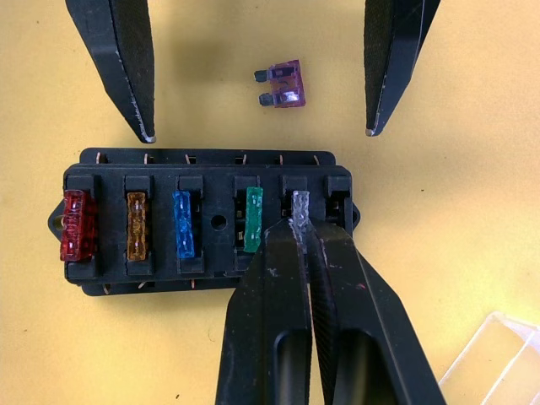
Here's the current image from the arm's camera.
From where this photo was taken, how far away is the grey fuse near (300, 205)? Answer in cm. About 10.5 centimetres from the camera.
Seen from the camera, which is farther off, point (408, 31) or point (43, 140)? Farther: point (43, 140)
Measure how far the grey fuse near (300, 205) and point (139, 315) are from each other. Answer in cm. I get 7.3 centimetres.
